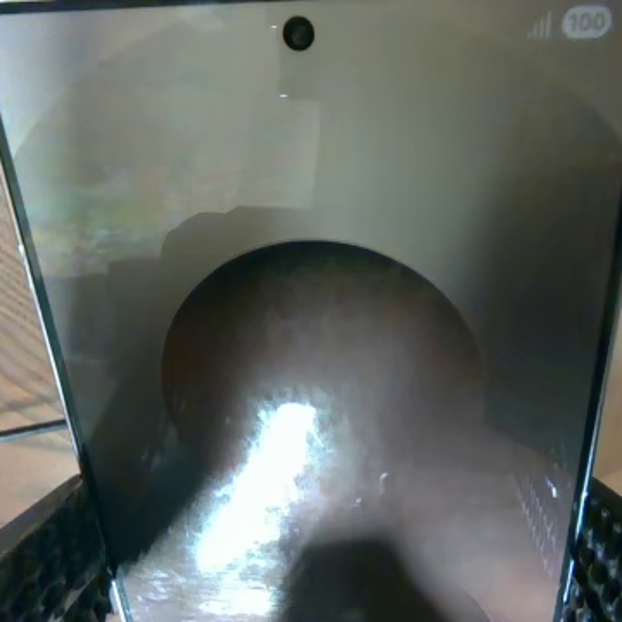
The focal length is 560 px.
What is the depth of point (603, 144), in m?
0.066
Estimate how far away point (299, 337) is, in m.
0.080
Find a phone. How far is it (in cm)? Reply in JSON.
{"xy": [322, 178], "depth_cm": 7.1}
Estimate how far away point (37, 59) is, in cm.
6.8
